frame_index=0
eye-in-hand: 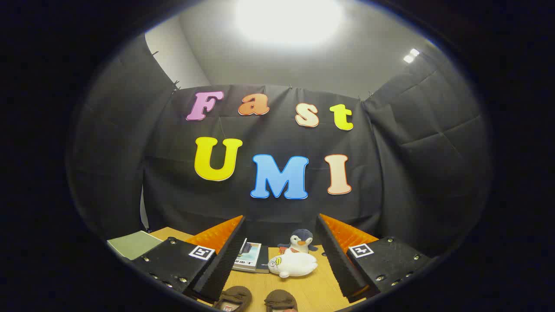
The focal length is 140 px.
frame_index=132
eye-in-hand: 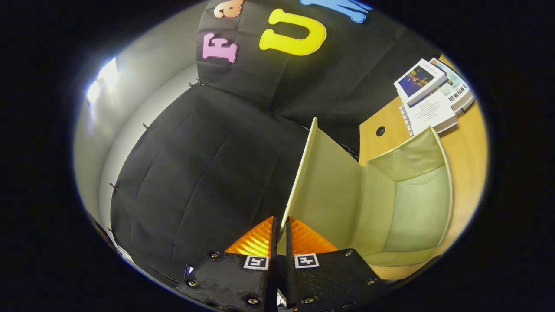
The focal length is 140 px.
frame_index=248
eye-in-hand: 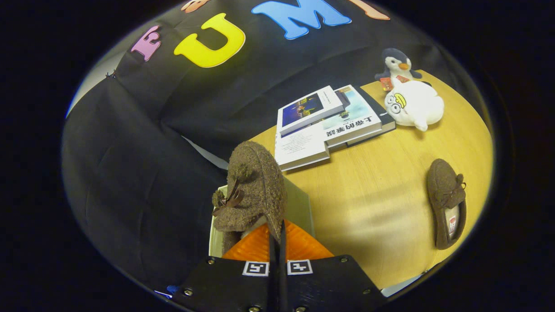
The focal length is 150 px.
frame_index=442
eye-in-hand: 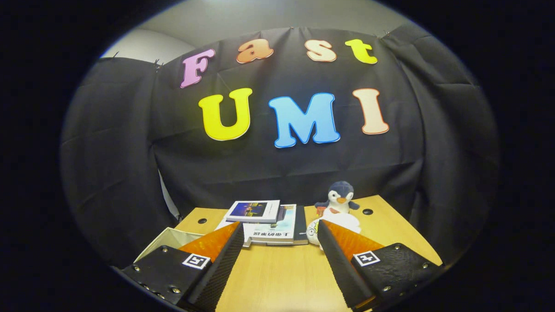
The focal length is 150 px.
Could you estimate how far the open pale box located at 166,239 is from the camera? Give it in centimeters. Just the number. 34.2
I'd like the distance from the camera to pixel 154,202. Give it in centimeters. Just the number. 78.9
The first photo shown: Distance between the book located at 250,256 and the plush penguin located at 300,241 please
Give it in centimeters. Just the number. 23.7
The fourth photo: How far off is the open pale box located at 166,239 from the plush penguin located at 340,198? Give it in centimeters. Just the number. 68.1
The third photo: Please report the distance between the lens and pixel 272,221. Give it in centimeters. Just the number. 11.2
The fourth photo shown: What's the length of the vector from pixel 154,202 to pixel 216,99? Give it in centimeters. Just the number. 93.5
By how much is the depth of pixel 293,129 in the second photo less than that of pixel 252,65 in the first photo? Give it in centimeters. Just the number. 94.8
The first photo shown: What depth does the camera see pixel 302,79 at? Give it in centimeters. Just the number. 213.9
